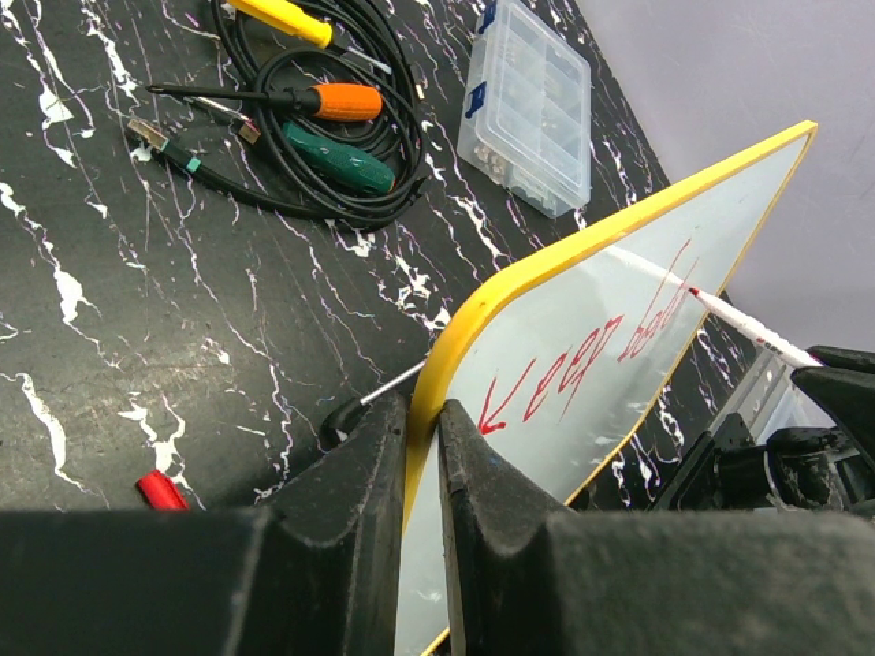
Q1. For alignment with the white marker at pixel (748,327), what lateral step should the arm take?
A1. Right 17.4cm

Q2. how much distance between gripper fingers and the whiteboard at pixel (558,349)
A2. 6.4cm

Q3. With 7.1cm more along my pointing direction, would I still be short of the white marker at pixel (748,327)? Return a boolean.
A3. True

